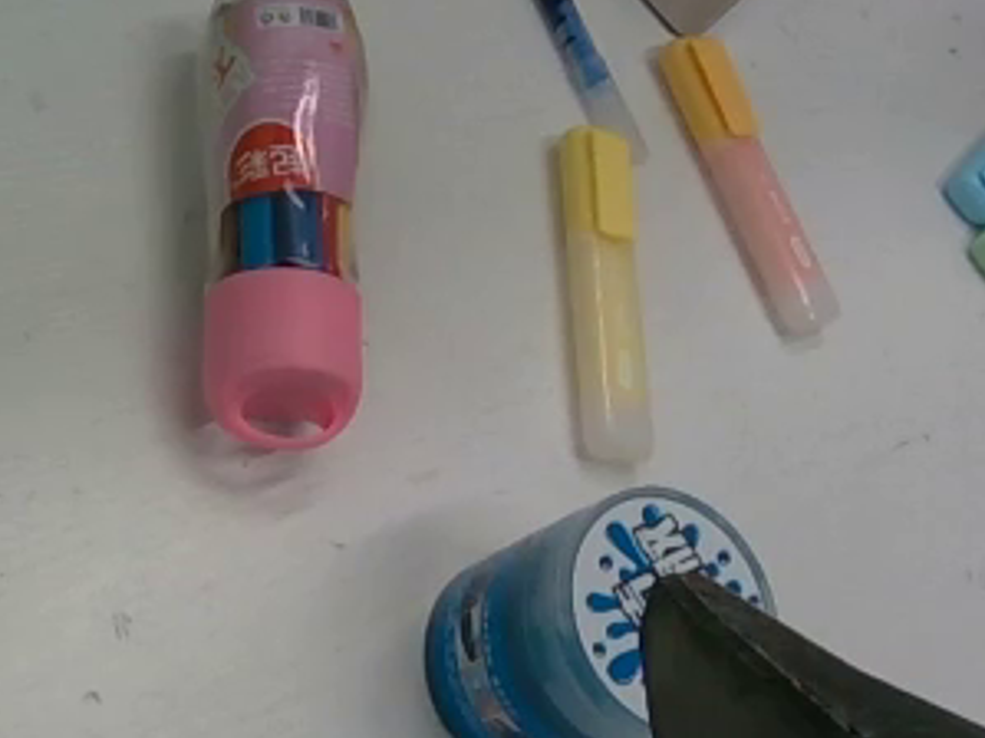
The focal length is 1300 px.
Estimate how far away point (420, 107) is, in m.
0.43
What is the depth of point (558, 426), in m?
0.41
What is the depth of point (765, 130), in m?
0.50
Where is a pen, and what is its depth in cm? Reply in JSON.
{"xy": [594, 77], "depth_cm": 45.8}
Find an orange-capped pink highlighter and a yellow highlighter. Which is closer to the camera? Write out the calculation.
Orange-capped pink highlighter: at (703, 80), depth ~ 46.9 cm
Yellow highlighter: at (614, 426), depth ~ 40.7 cm
Comparison: 40.7 < 46.9
Closer: yellow highlighter
